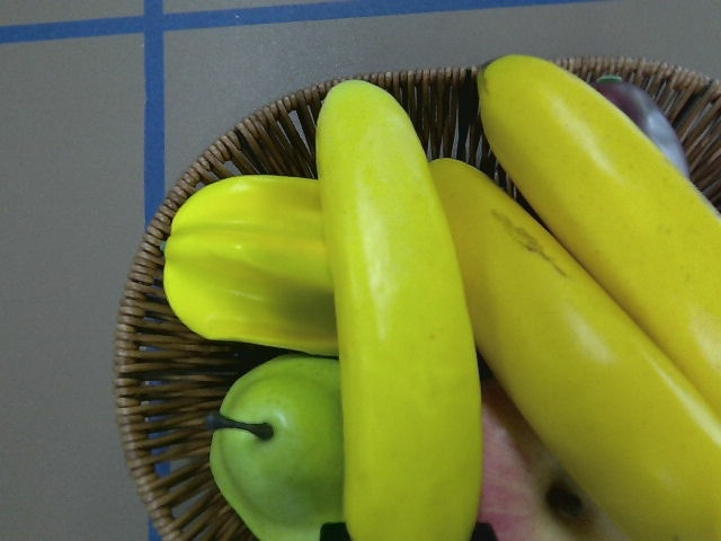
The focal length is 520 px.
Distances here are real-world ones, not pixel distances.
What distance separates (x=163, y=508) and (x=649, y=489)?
15.9 cm

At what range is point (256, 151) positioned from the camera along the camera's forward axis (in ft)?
0.733

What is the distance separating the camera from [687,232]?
0.134 meters

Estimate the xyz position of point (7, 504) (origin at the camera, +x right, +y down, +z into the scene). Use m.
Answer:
(-0.157, 0.104, 0.229)

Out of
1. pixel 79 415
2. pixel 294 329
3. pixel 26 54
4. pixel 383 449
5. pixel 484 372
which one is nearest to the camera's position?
pixel 383 449

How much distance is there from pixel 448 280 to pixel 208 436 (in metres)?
0.142

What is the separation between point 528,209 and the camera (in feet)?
0.576

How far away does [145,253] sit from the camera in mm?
209

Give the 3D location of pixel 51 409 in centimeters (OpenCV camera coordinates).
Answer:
(-14.1, 6.4, 23.6)

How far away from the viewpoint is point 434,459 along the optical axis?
0.355ft

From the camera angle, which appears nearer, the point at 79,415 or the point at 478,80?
the point at 478,80

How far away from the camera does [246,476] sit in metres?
0.159

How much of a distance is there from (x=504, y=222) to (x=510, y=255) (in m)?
0.012

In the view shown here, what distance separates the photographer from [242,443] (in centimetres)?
15.8

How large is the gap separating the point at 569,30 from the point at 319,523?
26.6 cm

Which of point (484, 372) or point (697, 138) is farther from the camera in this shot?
point (697, 138)

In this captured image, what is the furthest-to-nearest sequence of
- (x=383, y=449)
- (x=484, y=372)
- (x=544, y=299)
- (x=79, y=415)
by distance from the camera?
(x=79, y=415)
(x=484, y=372)
(x=544, y=299)
(x=383, y=449)

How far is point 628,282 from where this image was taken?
0.452ft

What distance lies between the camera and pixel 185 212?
7.55 inches

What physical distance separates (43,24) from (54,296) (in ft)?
0.479

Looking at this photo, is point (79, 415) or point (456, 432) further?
point (79, 415)

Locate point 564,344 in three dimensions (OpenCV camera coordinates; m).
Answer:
(0.052, 0.019, 0.133)
